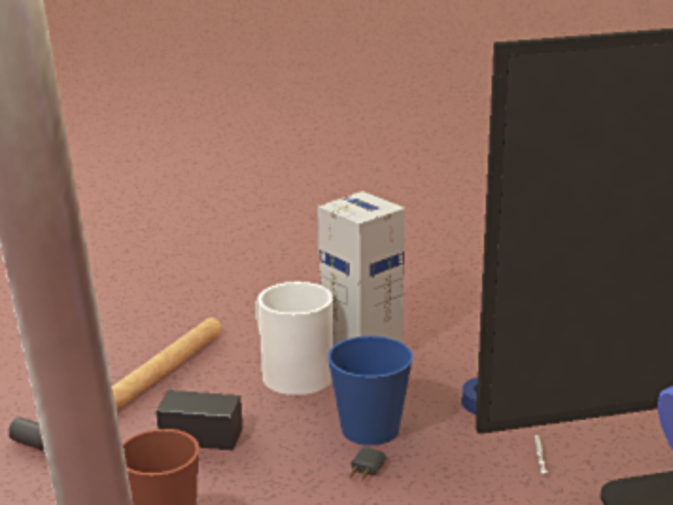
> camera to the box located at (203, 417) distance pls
117.3 centimetres
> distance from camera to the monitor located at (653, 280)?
92.2 centimetres
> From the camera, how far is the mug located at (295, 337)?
126.0 centimetres
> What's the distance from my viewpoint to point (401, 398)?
117.8 centimetres
